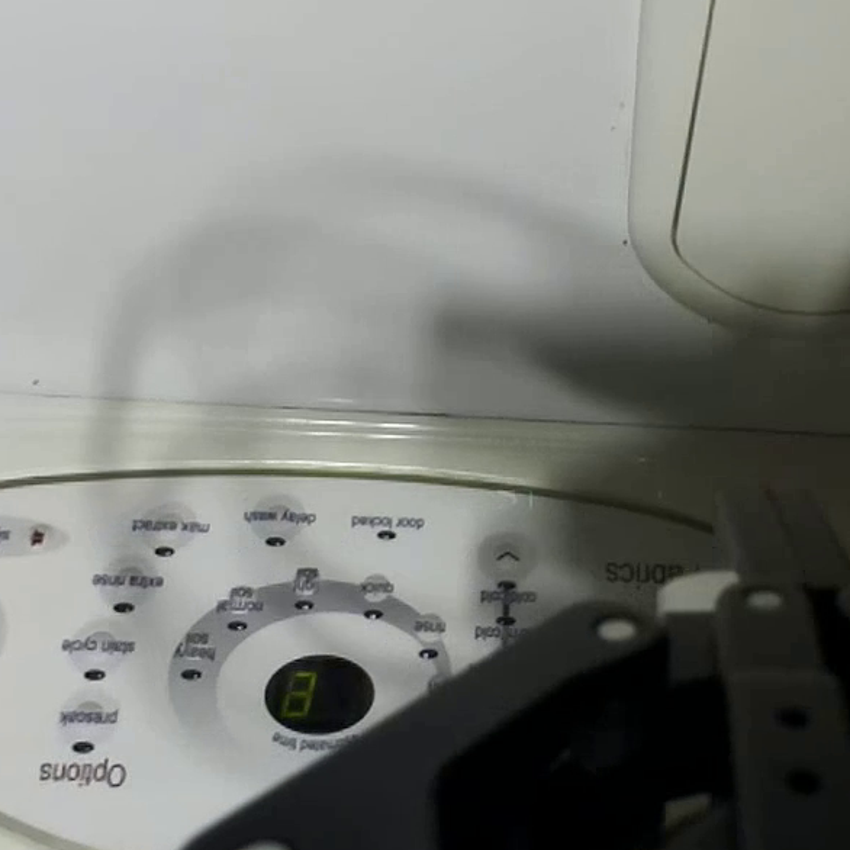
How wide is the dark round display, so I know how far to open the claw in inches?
Approximately 1.4 inches
